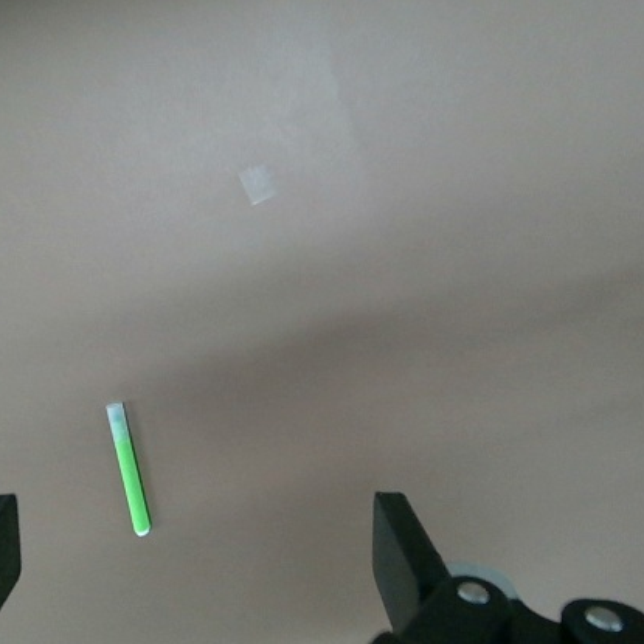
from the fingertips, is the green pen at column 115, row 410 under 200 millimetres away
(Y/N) N
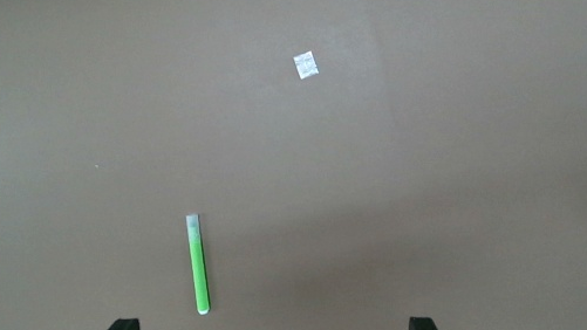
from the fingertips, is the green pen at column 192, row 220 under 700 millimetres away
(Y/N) Y
